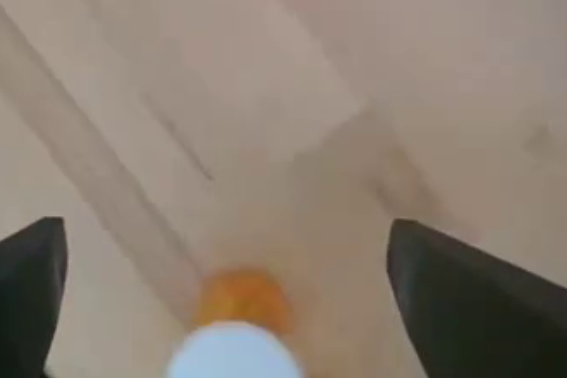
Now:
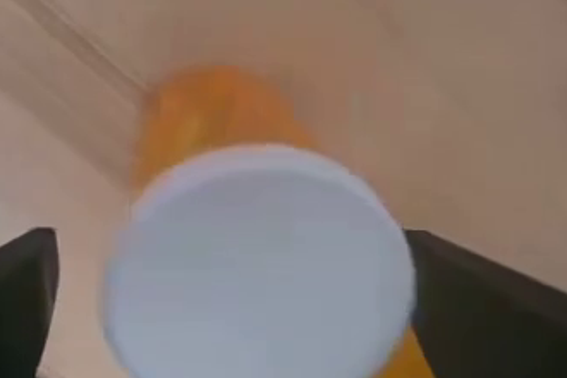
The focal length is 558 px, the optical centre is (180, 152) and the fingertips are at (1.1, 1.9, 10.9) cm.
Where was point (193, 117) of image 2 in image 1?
[230, 298]
